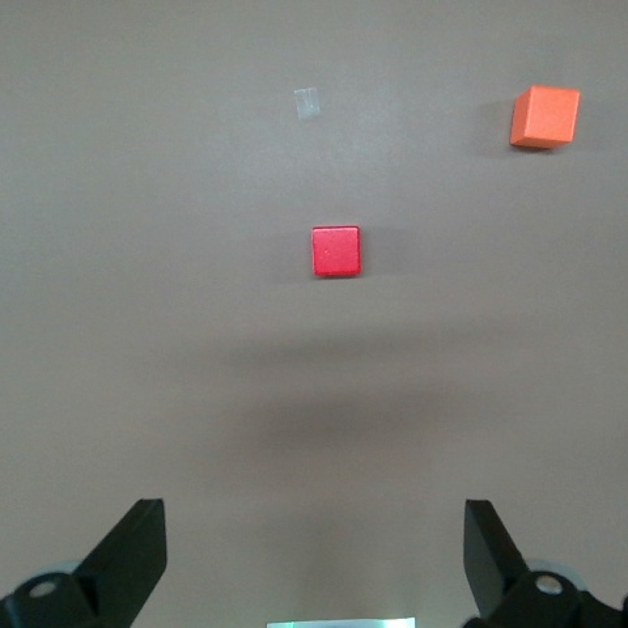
Reading the picture upward from its lower edge, which comes last, the small red block at (x=336, y=245) or the orange cube at (x=546, y=110)?
(A) the small red block
(B) the orange cube

(B)

Which direction, left or right in the image, do you nudge the small red block at (x=336, y=245) to move it nearer the orange cube at (x=546, y=110)?
(A) left
(B) right

(B)

Swiping on a touchscreen showing this image from the small red block at (x=336, y=245) straight over to the orange cube at (x=546, y=110), would the swipe go right or left?
(A) left
(B) right

(B)

Scrolling through this picture from its lower end, which of the orange cube at (x=546, y=110) or the small red block at (x=336, y=245) do you come across first?
(A) the orange cube
(B) the small red block

(B)

